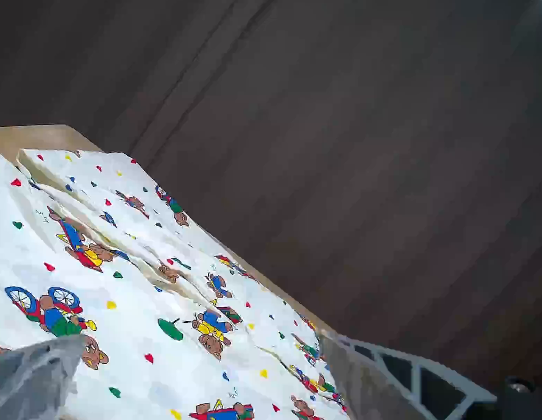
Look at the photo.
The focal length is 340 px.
So which is further, the spot at (384, 242) or the spot at (132, 242)? Answer: the spot at (384, 242)
What's the as-the-crow-flies distance from the spot at (384, 242) to the spot at (169, 374)? A rough figure will do. Answer: 100 cm
Distance of the spot at (356, 337) from the lens? A rough figure will do. Answer: 122 cm
I'd like the distance from the camera to the spot at (243, 54). A rough figure will do. Answer: 98 cm
